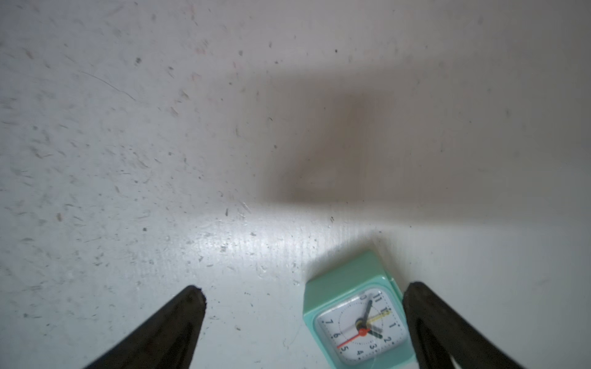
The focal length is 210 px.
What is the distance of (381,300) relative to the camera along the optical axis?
0.135 m

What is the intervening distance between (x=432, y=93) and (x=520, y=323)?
0.180 meters

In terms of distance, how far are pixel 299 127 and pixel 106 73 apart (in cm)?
13.8

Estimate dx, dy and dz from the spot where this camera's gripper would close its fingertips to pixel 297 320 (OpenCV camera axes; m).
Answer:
(-0.003, 0.054, 0.071)

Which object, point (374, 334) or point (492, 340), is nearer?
point (374, 334)

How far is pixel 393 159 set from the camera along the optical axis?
14.5cm

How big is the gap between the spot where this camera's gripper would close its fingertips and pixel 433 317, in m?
0.052

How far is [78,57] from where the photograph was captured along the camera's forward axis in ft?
0.466

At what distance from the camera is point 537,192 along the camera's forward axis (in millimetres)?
146

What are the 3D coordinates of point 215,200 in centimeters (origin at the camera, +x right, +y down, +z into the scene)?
(-6.3, 1.4, 15.4)

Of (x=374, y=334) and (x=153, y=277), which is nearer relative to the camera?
(x=374, y=334)

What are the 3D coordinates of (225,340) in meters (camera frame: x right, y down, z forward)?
(-0.062, 0.124, 0.172)

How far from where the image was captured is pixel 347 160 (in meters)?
0.146

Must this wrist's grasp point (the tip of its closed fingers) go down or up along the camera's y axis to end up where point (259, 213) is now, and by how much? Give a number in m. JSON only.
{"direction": "up", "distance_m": 0.028}

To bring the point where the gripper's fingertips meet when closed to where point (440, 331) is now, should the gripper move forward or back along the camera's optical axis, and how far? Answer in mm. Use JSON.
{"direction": "back", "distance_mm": 24}

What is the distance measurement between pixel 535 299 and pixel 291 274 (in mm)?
187

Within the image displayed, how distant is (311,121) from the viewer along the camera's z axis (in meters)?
0.143

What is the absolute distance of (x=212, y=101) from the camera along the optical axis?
0.143 metres

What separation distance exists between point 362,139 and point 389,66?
47mm

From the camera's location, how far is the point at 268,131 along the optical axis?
0.145 m

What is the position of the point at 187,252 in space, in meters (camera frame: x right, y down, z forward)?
(-0.088, 0.052, 0.161)

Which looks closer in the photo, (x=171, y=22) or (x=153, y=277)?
(x=171, y=22)

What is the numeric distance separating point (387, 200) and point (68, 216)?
0.243 m

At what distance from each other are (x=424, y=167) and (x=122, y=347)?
6.90 inches

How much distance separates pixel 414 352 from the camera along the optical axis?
0.134 metres
